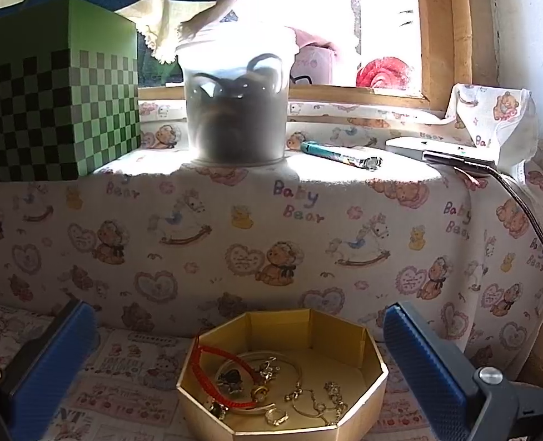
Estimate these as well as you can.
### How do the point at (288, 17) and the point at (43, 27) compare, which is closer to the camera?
the point at (43, 27)

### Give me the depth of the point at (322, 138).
around 32 cm

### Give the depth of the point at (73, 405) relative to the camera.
around 18 cm

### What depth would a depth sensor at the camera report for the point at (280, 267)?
around 26 cm

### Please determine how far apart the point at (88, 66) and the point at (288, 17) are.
around 29 cm

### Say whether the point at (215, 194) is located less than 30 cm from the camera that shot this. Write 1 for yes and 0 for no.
1

